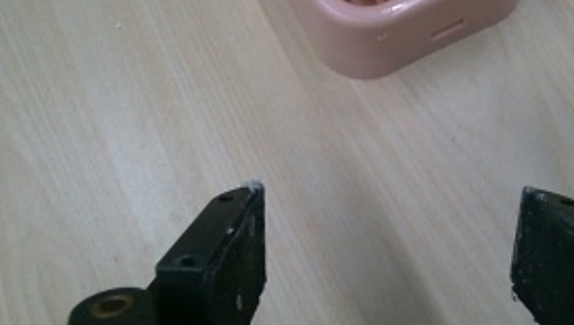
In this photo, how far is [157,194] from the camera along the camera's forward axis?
0.174 meters

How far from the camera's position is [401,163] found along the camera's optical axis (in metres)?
0.161

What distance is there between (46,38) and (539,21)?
19.8 cm

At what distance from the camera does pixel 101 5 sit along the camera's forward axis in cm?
20.1

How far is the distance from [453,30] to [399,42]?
0.024 m

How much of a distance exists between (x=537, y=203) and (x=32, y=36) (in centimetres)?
20.2

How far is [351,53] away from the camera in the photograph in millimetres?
158

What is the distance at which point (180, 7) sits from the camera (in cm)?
19.5

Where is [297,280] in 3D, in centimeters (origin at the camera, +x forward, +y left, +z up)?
(15.6, -0.4, -4.1)

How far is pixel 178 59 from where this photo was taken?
18.8 cm

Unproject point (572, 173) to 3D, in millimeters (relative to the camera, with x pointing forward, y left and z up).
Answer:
(150, -102, -4)

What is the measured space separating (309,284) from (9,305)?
0.107 meters

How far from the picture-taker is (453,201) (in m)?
0.154

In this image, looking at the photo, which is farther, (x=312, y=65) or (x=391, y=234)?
(x=312, y=65)

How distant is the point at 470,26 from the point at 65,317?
7.06 inches

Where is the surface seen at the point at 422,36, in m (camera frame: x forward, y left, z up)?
(0.157, -0.048, 0.044)

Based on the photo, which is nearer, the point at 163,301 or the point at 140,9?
the point at 163,301

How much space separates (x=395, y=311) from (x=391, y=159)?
0.176 feet

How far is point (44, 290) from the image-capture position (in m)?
0.171

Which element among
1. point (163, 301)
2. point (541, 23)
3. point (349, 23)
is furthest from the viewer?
point (541, 23)

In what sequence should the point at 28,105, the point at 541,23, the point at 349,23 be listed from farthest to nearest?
the point at 28,105 → the point at 541,23 → the point at 349,23

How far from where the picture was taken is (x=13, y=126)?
0.192m

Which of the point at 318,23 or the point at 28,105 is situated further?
the point at 28,105
